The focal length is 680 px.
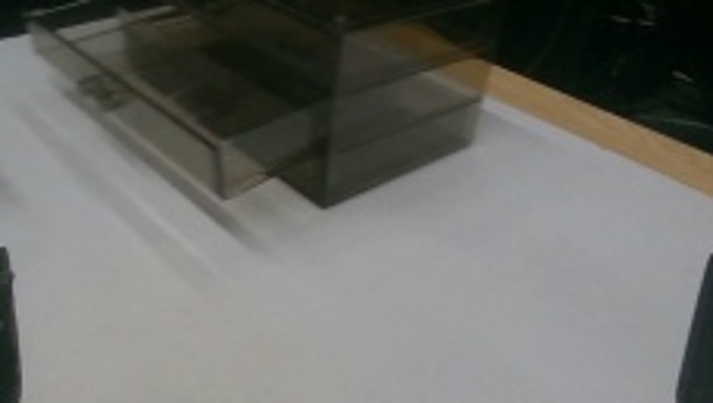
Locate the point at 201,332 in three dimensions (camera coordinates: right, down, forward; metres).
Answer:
(-0.070, 0.059, 0.297)

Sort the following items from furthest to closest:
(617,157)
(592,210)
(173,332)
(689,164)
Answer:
(689,164)
(617,157)
(592,210)
(173,332)

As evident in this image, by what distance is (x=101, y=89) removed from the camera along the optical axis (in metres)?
0.383

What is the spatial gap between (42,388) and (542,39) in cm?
153.0

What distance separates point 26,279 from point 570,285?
27.0 centimetres

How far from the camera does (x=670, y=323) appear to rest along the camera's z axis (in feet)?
1.107

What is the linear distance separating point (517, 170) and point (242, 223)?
18.2 cm

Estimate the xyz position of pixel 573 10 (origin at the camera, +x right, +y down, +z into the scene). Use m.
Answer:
(0.475, -0.421, 1.597)

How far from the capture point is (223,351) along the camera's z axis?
11.39 inches

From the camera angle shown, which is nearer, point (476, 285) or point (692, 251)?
point (476, 285)

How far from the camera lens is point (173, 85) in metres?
0.450

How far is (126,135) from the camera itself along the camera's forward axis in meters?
0.437

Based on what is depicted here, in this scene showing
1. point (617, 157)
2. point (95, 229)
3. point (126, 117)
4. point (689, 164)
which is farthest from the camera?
point (689, 164)

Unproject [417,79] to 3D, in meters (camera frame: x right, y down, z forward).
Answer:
(0.033, -0.068, 0.391)

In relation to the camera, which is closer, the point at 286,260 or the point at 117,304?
the point at 117,304

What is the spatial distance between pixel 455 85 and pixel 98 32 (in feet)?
0.838

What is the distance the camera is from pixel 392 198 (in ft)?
1.332

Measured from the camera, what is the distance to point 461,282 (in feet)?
1.137

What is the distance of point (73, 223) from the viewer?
1.160 ft

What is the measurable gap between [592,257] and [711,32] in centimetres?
167.9

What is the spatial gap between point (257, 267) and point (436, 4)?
168 millimetres

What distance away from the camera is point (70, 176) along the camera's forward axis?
391mm

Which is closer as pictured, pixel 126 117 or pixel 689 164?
pixel 126 117
